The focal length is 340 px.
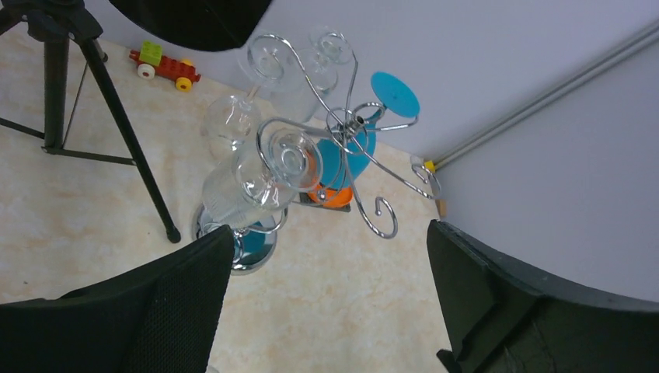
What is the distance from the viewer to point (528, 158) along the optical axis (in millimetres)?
878

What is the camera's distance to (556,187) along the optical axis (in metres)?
0.811

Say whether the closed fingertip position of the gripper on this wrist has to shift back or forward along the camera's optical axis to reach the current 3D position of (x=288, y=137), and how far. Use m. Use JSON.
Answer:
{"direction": "forward", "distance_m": 0.130}

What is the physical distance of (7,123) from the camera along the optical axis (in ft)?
1.466

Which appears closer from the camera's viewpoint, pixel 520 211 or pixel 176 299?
pixel 176 299

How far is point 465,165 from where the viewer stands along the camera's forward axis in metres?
1.033

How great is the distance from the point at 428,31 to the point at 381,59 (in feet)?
0.349

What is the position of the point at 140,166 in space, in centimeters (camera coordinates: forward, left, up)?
(40.1, 23.5, 2.4)

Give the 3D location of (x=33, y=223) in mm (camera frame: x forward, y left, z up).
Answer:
(422, 383, -47)

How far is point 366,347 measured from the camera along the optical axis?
0.636 m

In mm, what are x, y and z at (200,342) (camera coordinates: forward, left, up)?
(108, 44, -50)

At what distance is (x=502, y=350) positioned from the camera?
0.084m

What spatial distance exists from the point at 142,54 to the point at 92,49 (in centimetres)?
31.3

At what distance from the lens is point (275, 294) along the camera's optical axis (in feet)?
1.884

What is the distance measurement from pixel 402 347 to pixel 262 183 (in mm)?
557

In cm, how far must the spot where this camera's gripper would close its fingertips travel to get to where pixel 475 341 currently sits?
7.1

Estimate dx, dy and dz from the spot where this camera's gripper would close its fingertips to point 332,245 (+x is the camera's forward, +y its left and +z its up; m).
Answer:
(0.549, 0.004, -0.102)

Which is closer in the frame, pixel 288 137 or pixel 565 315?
pixel 565 315

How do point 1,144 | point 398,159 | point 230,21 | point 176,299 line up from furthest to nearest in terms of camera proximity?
1. point 398,159
2. point 1,144
3. point 230,21
4. point 176,299

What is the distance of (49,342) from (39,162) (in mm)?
542

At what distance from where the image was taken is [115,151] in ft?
1.701

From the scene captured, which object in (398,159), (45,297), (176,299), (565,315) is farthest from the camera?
(398,159)

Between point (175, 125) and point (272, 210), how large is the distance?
40.4cm

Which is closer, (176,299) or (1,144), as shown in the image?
(176,299)

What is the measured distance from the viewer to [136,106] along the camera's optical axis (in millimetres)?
574

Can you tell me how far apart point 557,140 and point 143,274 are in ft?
3.173

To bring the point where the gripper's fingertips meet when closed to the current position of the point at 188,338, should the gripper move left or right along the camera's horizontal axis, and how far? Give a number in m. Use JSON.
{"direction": "left", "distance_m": 0.044}
